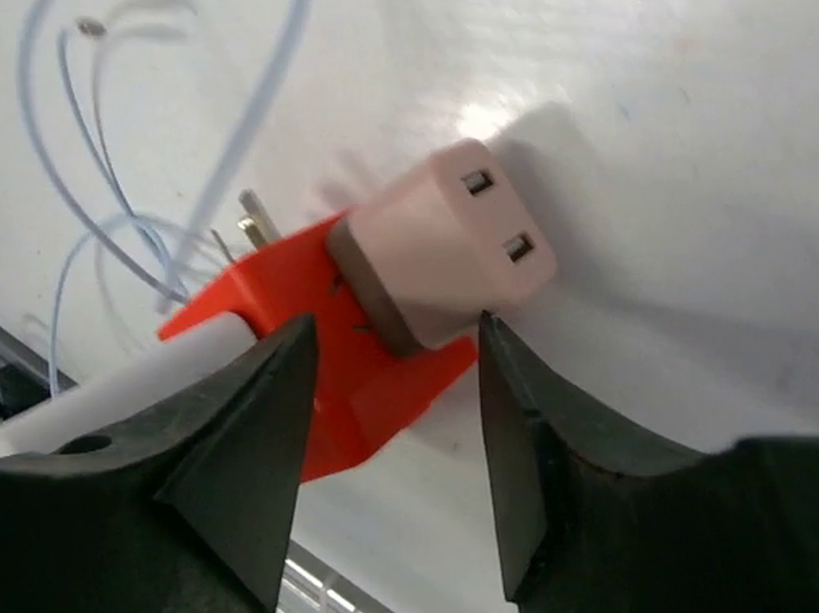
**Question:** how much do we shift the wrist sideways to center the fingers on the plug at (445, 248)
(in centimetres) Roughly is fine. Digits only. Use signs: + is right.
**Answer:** +1

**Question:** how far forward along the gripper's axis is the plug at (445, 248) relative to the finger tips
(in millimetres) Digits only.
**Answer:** 11

